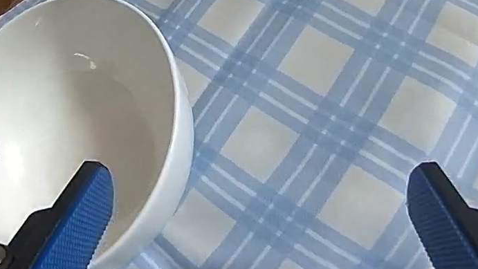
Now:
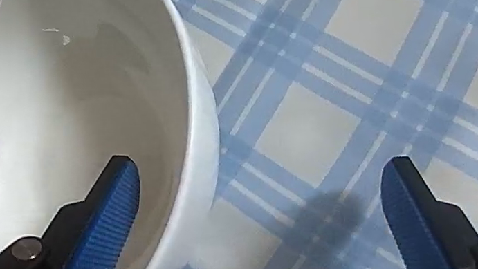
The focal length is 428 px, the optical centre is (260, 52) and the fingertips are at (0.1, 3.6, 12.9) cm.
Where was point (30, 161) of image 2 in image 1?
[38, 163]
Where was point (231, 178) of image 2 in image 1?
[201, 173]
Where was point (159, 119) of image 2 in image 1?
[151, 130]
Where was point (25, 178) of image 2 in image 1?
[31, 177]
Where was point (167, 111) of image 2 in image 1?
[157, 124]
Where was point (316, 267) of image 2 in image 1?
[260, 242]
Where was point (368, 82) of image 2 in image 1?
[306, 108]
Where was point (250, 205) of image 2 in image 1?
[214, 194]
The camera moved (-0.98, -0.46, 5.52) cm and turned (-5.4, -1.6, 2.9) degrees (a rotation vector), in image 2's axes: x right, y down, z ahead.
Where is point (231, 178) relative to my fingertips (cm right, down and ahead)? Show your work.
In image 1: (201, 173)
Lens distortion: small
Without the rotation = (201, 173) rotated by (5.4, 1.6, -2.9) degrees = (219, 133)
Parallax in y = 133 − 178 = -45 px
Pixels from centre = 133 − 52 = 81 px
Depth = (focal length × move down − pixels from centre × move ahead) / parallax = (428 × (-0.46) − 81 × 5.52) / (-45) = (-196.88 − 447.12) / (-45) = -644 / (-45) = 14.3 cm
Right of the camera = (x − centre x) × depth / focal length = (231 − 260) × 14.3 / 428 = -1.0 cm
Down from the camera = (y − centre y) × depth / focal length = (178 − 52) × 14.3 / 428 = 4.2 cm
From the fingertips = (right, down, depth) − fingertips = (-1.0, 4.2, 14.3) − (0.1, 3.6, 12.9) = (-1.1, 0.6, 1.4) cm
Between the fingers? maybe
